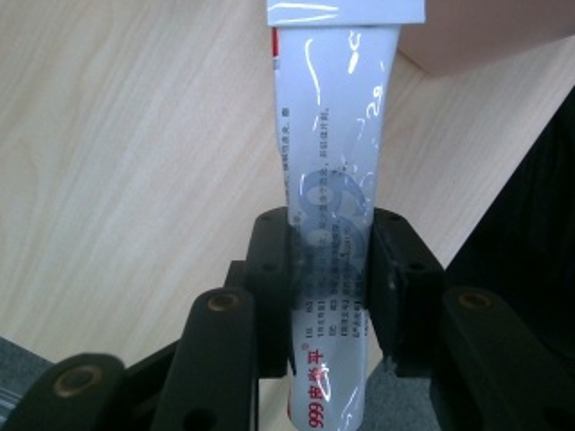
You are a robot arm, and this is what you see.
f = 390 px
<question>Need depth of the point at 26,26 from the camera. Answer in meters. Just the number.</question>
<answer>0.21</answer>
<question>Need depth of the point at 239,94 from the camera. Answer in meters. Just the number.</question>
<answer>0.22</answer>
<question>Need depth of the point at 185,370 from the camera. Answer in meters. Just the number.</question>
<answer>0.06</answer>
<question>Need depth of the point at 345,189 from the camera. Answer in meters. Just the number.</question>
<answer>0.09</answer>
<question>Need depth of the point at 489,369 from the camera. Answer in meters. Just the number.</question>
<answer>0.06</answer>
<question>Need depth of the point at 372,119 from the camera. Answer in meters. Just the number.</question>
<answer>0.08</answer>
